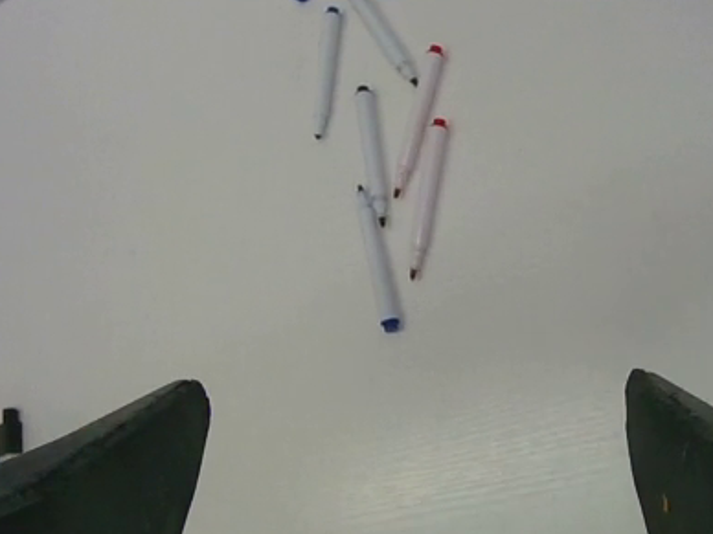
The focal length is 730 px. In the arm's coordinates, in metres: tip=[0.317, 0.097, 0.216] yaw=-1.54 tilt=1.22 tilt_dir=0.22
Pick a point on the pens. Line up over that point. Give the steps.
Pens: pixel (375, 158)
Where the gripper would land: (632, 460)
Offset right in the image ~ -0.126 m
Offset up in the image ~ 0.171 m
Image right, in the arm's axes = (cos(yaw), sin(yaw)) = (cos(-1.54), sin(-1.54)) = (0.031, -1.000)
Image up, in the arm's axes = (-sin(yaw), cos(yaw)) = (1.000, 0.031)
Move = offset right * image right + offset up * image up = -0.126 * (0.031, -1.000) + 0.171 * (1.000, 0.031) = (0.167, 0.131) m
Target = tip + move = (0.317, 0.097) + (0.167, 0.131) = (0.484, 0.228) m
Length of the move = sqrt(0.167**2 + 0.131**2) = 0.212 m
Lined up to begin with (within 0.02 m)? 0.212 >= 0.02, so no
